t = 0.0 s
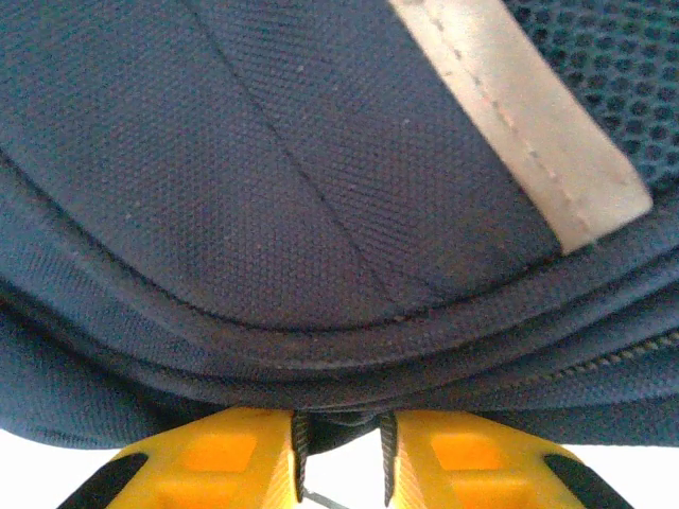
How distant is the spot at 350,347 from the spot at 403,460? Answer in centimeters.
2.2 cm

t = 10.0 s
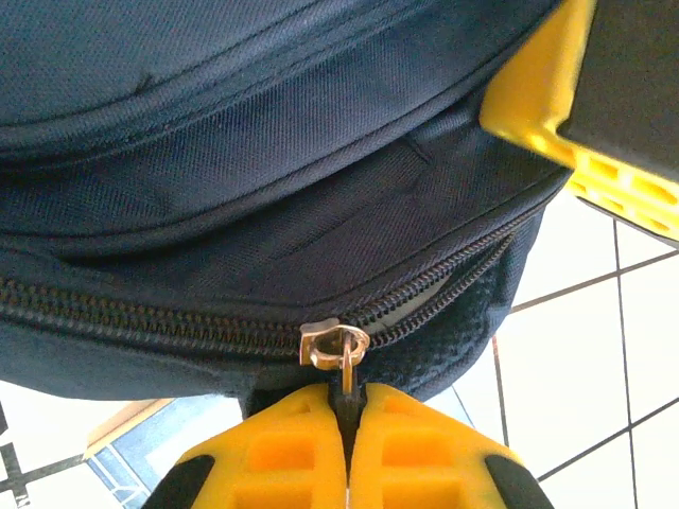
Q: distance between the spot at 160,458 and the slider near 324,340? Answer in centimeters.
9.9 cm

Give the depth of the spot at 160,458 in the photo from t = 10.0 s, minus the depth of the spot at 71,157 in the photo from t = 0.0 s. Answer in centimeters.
8.9 cm

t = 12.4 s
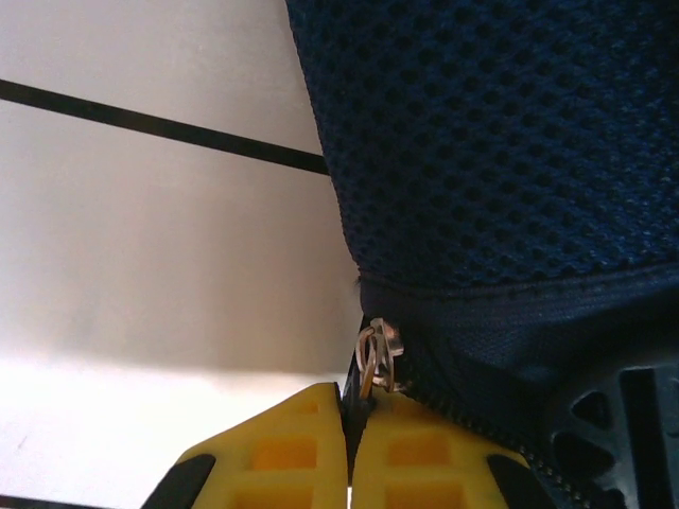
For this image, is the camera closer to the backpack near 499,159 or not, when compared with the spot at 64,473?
yes

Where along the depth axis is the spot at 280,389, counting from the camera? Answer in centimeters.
10.5 cm

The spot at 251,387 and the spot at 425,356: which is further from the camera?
the spot at 251,387

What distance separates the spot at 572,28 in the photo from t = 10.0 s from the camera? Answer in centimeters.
9.2 cm

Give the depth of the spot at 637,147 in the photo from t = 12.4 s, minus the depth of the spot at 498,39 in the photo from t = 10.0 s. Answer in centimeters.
-6.6 cm

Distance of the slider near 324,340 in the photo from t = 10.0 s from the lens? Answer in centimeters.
9.1 cm

